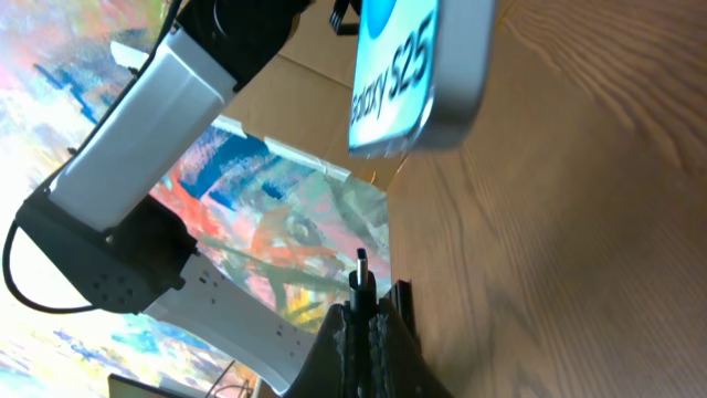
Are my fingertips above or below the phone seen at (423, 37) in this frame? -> below
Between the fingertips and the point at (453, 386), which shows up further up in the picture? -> the fingertips
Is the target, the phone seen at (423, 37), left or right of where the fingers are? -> right
